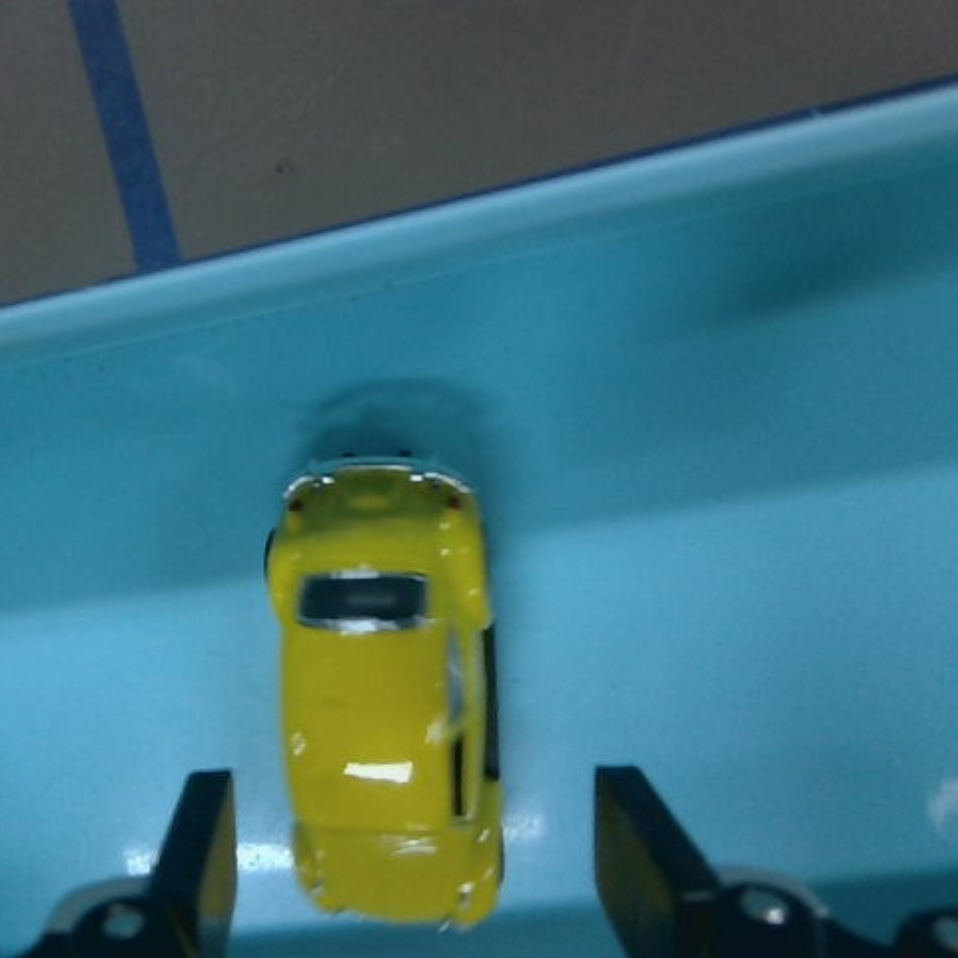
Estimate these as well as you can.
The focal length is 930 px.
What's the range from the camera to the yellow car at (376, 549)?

17.7 cm

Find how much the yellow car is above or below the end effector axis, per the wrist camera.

4.2 cm up

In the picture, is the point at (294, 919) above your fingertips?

no

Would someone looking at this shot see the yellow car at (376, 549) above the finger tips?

yes

